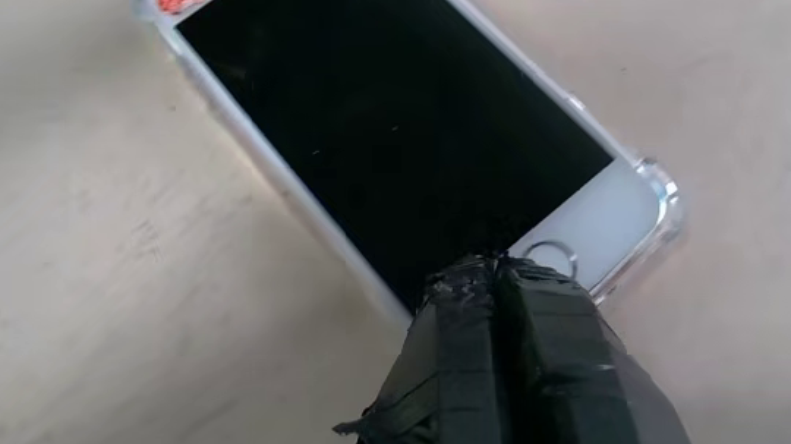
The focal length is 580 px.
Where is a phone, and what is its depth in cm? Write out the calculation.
Position in the image: (421, 141)
Edge pixels: (309, 214), (485, 17)
Size in pixels = √((485 − 309)² + (214 − 17)²) = 264 px
Real size ≈ 5.5 cm
Depth = focal length × real size ÷ size in pixels = 580 × 5.5 ÷ 264 = 12.1 cm
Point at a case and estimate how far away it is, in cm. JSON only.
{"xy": [668, 223], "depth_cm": 10.4}
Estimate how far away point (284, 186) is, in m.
0.11
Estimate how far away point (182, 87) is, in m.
0.12
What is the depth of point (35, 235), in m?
0.12
